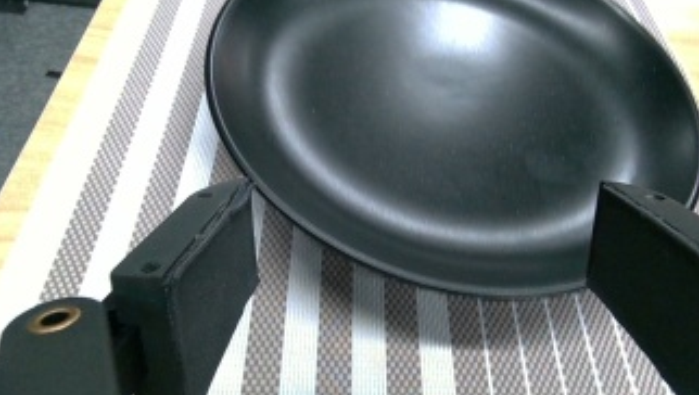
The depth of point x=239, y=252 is 9 cm.
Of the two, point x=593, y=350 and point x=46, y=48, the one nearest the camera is point x=593, y=350.
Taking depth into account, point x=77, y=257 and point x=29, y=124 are 99 cm apart.
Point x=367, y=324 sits 16 cm from the camera.
